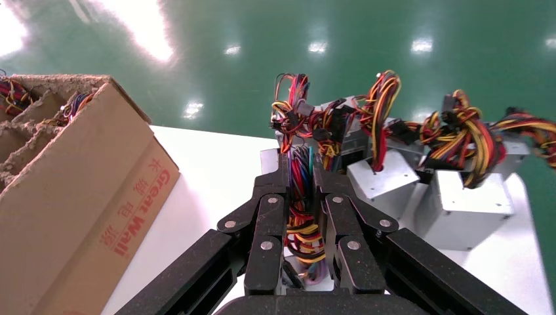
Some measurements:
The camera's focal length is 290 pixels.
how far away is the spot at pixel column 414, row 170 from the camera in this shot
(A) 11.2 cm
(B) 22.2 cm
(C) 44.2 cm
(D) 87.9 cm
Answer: C
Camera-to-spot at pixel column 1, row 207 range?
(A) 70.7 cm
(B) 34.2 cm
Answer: B
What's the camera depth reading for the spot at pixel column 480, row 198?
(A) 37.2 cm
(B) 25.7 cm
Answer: A
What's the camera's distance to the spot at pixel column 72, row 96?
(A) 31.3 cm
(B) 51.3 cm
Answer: B
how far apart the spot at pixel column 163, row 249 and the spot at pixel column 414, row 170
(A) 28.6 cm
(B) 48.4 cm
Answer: B
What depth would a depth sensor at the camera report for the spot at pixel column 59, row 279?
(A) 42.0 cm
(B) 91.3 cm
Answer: A
